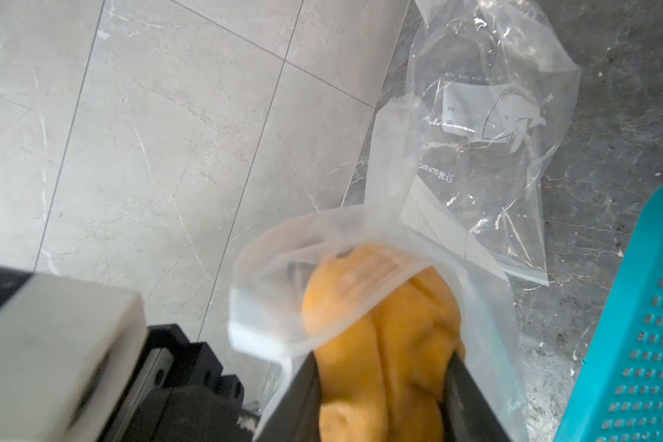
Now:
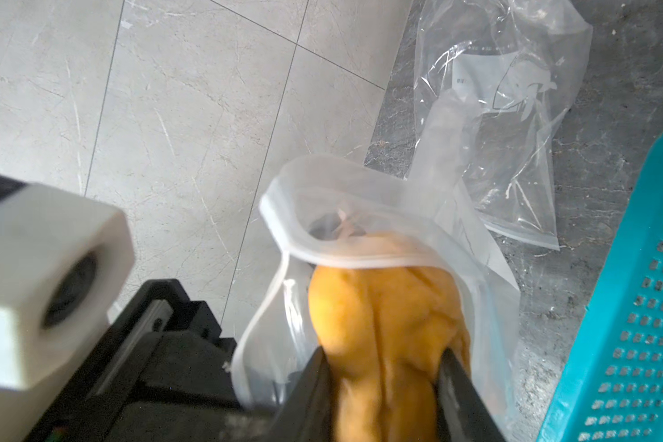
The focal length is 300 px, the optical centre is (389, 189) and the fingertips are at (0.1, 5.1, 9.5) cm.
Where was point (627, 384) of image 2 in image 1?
[621, 436]
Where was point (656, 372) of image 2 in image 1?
[647, 420]
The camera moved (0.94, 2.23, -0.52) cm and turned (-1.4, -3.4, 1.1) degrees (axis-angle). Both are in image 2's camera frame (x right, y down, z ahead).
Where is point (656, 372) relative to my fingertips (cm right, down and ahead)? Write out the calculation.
In image 1: (647, 420)
Lens distortion: small, but non-square pixels can throw off triangulation
Estimated depth ≈ 19.5 cm
Right of the camera ≈ 17.5 cm
Down from the camera ≈ 11.1 cm
Offset = (right, down, depth) − fingertips = (17.5, 11.1, 19.5) − (0.1, 5.1, 9.5) = (17.4, 6.0, 10.0) cm
Would closing now pinch that exact spot? no
